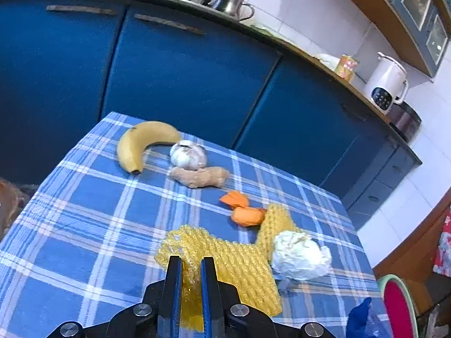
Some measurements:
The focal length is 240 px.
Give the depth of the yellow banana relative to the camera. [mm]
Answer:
about 345 millimetres
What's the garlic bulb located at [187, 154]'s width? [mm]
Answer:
about 56 millimetres
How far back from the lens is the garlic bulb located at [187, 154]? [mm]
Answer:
about 341 millimetres
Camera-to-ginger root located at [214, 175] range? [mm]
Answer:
about 341 millimetres
